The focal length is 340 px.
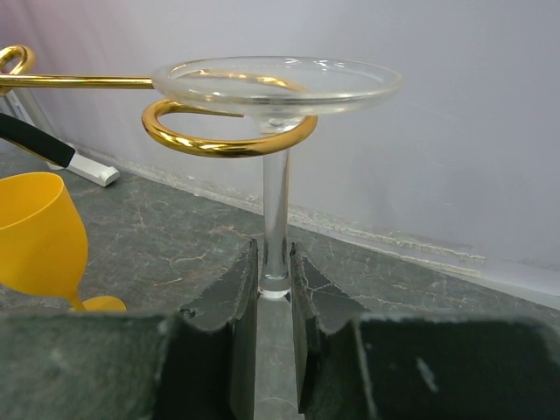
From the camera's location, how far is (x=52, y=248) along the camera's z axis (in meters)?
0.266

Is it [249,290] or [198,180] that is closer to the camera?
[249,290]

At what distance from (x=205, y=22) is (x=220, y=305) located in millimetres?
388

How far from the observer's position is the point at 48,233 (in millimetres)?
259

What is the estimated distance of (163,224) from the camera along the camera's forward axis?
49.4 cm

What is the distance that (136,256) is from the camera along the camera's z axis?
444 mm

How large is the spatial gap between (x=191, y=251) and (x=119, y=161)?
298 millimetres

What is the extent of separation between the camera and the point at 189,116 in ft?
1.549

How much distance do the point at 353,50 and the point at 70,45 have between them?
457mm

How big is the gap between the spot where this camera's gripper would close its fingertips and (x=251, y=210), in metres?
0.356

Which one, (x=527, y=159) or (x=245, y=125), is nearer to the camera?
(x=527, y=159)

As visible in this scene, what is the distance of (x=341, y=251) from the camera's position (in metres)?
0.428

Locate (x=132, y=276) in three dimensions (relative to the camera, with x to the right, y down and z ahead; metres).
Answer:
(-0.180, 0.080, 0.416)

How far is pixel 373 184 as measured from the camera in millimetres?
392

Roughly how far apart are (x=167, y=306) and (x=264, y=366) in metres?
0.132

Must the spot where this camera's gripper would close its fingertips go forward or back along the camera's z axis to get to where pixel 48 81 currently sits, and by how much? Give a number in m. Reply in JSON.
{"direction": "back", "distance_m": 0.020}

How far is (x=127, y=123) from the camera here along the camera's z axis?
557mm

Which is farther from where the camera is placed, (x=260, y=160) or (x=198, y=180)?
(x=198, y=180)

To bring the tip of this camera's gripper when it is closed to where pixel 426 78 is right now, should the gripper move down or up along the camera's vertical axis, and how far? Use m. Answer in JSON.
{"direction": "up", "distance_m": 0.136}

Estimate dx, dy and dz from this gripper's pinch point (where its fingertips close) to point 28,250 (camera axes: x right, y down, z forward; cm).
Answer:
(-18.6, 1.3, 10.2)

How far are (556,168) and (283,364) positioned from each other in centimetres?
30.2

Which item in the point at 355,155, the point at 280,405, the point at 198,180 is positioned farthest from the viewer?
the point at 198,180

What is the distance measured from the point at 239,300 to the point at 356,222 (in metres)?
0.369

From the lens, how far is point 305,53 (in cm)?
34.3

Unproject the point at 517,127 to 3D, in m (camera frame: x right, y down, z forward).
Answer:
(0.207, -0.073, 0.294)

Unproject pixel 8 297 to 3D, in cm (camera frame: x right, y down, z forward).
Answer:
(-32.2, 10.2, 40.1)

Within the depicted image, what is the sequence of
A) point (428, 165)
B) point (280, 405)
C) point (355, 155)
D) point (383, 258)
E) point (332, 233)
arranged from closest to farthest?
point (280, 405), point (428, 165), point (355, 155), point (383, 258), point (332, 233)
